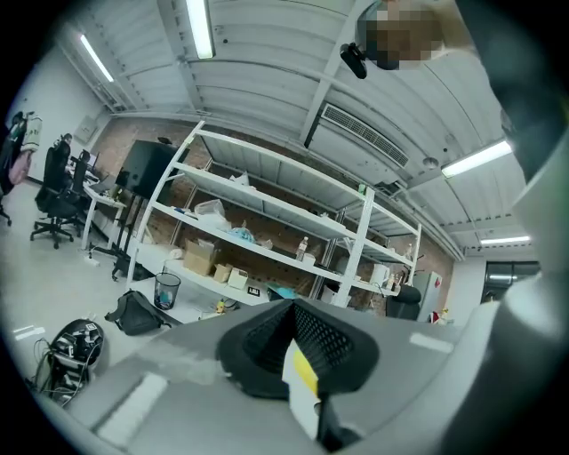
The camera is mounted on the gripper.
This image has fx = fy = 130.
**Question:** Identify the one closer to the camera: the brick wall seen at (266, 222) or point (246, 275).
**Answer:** point (246, 275)

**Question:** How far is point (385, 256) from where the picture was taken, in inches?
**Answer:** 58.1 inches

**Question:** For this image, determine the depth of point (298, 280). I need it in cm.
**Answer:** 161.8 centimetres

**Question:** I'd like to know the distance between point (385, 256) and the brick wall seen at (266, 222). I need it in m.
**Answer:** 1.579 metres

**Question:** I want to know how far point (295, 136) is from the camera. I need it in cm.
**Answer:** 185.9 centimetres

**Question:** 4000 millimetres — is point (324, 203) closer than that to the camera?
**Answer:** yes

